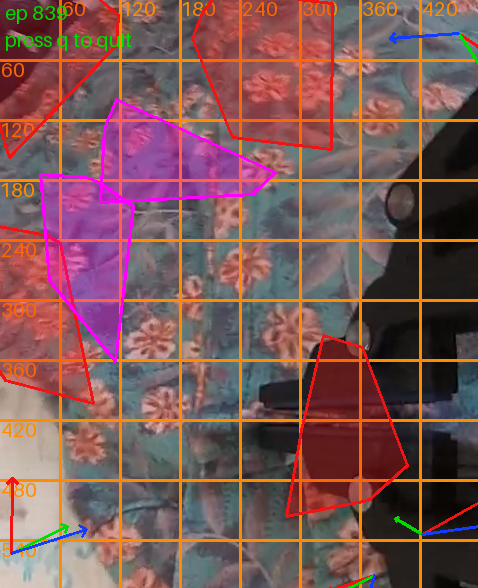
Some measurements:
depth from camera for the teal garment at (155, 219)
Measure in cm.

It's 17.4 cm away.

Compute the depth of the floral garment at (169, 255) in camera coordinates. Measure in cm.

Roughly 16.4 cm from the viewpoint.

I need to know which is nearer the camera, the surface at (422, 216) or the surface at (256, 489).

I'd say the surface at (422, 216).

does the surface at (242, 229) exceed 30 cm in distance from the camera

No.

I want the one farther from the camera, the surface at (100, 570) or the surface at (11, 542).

The surface at (11, 542) is further away.

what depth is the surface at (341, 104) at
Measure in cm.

Close to 15.2 cm.

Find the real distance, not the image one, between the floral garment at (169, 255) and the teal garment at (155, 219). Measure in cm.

About 2.0 cm, straight-line.

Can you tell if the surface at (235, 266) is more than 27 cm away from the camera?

No.

